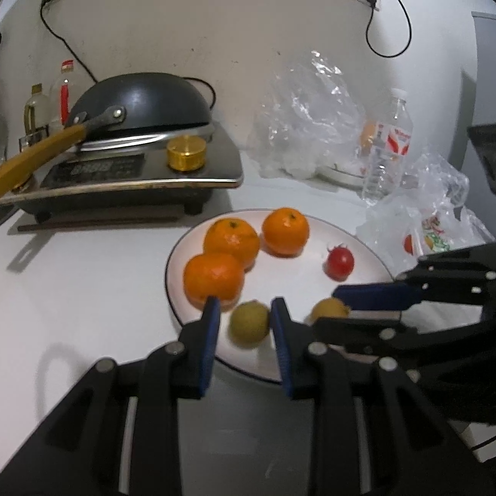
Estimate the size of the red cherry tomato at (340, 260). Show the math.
True size ≈ 2.9 cm
Endpoints: (334, 279), (345, 246)
Size in pixels = √((345 - 334)² + (279 - 246)²) = 35 px
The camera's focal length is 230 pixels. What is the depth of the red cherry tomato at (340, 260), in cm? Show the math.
Depth = focal length × true size / size in pixels = 230 × 2.9 / 35 = 19.1 cm
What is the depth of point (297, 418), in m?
0.102
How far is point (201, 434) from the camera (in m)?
0.091
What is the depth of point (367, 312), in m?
0.145
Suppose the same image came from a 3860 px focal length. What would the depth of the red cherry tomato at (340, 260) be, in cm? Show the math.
Depth = focal length × true size / size in pixels = 3860 × 2.9 / 35 = 319.8 cm
